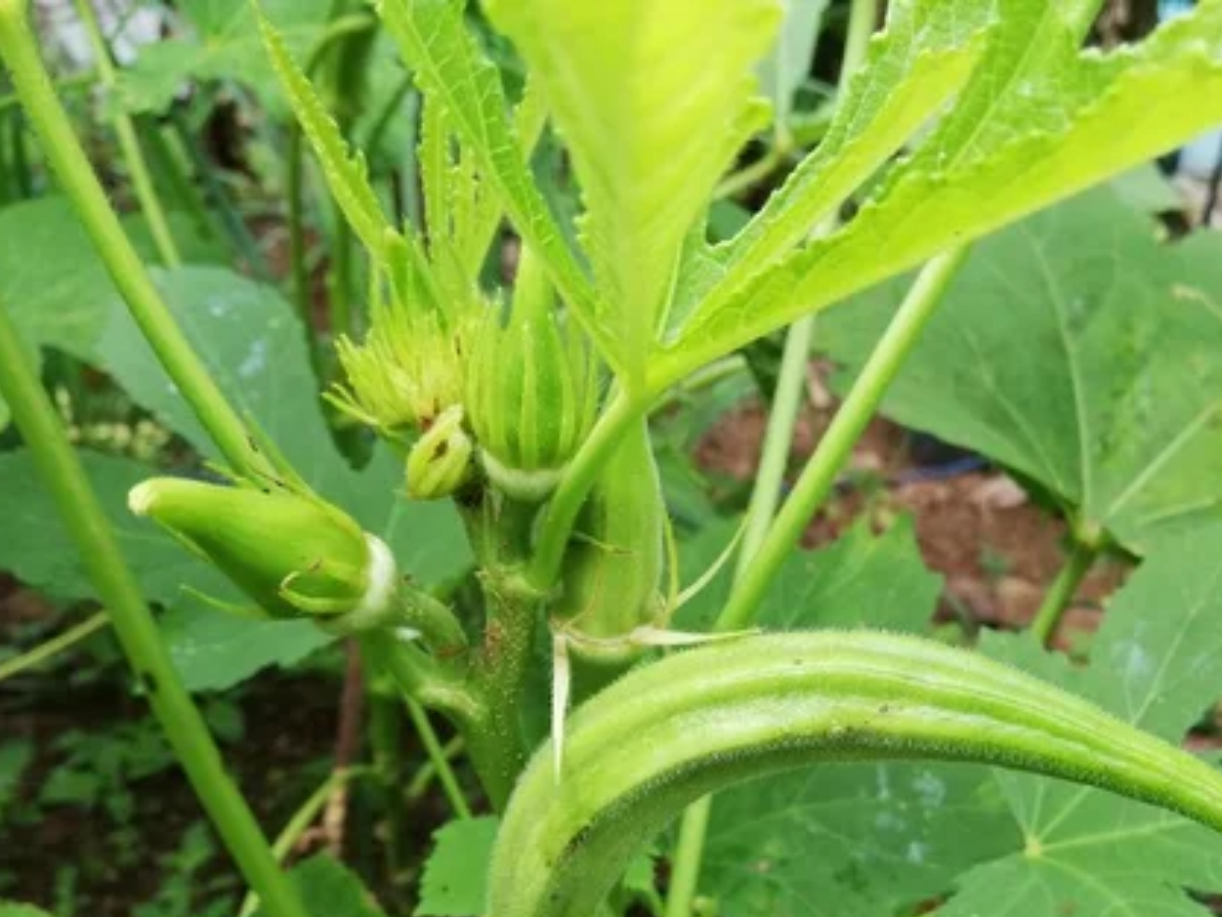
Query: Is the breadth of the okra flower bud at (276,549) smaller than 40 mm? Format: JSON
Result: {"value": true}
Query: I'd like the real length of the okra flower bud at (276,549), please. Use mm. Roughly is fine. Format: JSON
Result: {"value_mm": 39}
Query: I'd like the distance from the camera to the green okra pod at (783,733). Use mm. Roughly is fine. Format: JSON
Result: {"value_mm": 357}
Query: Depth of the okra flower bud at (276,549) from the viewer? Use mm. Roughly is fine. Format: JSON
Result: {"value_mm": 339}
